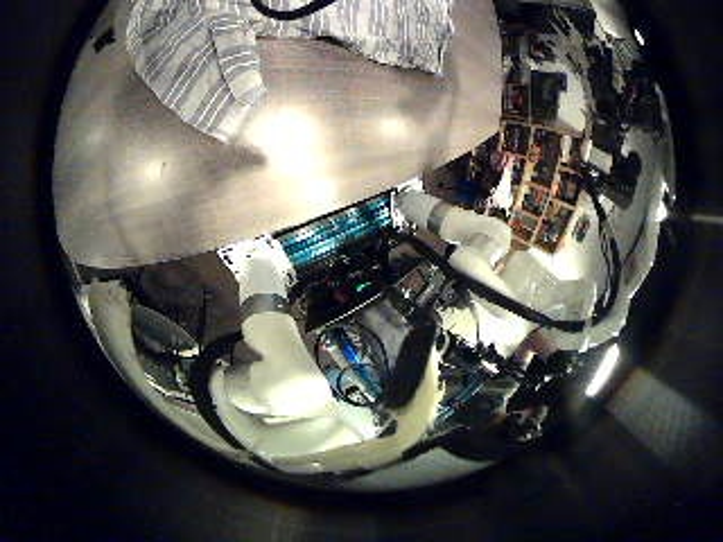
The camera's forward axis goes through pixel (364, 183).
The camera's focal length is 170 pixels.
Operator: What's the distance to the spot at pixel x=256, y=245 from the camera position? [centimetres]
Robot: 31.5 centimetres.
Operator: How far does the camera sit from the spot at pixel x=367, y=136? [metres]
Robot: 0.303 metres.
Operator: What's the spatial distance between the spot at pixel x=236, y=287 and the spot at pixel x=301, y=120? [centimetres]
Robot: 145.4 centimetres.
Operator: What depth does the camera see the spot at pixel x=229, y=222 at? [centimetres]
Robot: 21.3 centimetres.
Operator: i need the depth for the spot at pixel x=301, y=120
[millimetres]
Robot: 234 millimetres.
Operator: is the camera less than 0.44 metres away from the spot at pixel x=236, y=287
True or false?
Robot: False.
